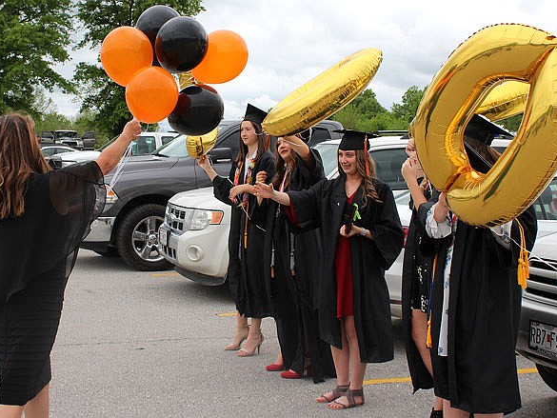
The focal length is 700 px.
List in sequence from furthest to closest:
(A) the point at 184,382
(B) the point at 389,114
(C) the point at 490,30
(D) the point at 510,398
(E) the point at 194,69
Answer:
(B) the point at 389,114 > (A) the point at 184,382 > (E) the point at 194,69 > (D) the point at 510,398 > (C) the point at 490,30

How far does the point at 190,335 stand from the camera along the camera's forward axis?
6482 mm

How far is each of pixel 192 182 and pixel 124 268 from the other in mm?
1547

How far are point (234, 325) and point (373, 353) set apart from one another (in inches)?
99.4

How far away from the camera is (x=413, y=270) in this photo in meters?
4.17

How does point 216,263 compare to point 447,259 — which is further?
point 216,263

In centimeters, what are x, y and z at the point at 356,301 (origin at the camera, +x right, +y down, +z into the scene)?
(51, 60, 459)

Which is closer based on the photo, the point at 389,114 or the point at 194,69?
the point at 194,69

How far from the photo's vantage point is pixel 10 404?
10.9 ft

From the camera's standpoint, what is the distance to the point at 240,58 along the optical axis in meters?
4.40

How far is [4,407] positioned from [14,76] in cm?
3883

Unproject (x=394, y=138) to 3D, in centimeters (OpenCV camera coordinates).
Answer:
(123, -74, 743)

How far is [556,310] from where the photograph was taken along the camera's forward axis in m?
3.96

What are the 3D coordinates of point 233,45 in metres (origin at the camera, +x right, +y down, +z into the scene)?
(-0.28, -1.01, 4.32)

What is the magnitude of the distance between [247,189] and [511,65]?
97.9 inches

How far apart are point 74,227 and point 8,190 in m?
0.35

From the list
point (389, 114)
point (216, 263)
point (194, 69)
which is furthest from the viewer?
point (389, 114)

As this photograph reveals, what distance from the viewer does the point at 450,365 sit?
130 inches

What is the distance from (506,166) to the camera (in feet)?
8.88

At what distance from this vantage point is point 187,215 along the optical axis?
766 cm

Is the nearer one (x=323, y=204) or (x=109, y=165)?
(x=109, y=165)

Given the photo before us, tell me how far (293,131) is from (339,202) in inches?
36.0

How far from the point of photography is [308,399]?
486 cm
